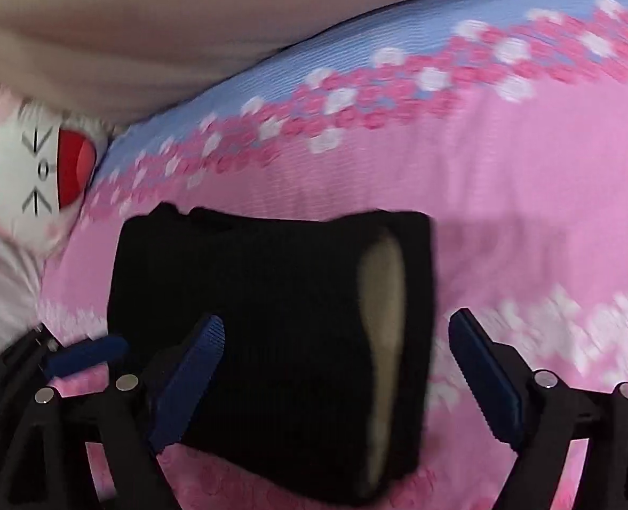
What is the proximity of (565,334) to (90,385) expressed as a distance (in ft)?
1.800

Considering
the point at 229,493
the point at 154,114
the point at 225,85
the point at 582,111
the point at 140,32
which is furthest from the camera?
the point at 154,114

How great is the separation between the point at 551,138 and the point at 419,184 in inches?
4.80

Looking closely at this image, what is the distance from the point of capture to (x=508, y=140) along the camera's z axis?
0.724 feet

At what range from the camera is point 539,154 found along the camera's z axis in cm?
20.3

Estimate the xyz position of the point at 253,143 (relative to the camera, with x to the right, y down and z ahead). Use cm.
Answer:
(-7.4, -13.3, 37.5)

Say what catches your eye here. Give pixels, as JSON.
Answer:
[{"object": "black pants", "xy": [277, 335]}, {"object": "white cat-face pillow", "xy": [37, 165]}]

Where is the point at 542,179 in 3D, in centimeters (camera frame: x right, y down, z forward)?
(17.1, -5.3, 19.8)

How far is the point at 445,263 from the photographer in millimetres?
220

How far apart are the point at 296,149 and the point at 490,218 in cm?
20.9

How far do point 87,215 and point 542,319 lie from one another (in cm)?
77.6

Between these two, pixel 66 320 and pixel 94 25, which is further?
pixel 66 320

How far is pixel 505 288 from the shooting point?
19.2 centimetres

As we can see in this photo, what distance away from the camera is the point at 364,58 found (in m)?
0.328

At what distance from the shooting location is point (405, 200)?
253 mm

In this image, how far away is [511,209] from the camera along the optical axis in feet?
0.672

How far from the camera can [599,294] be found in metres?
0.153

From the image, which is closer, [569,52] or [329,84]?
[569,52]
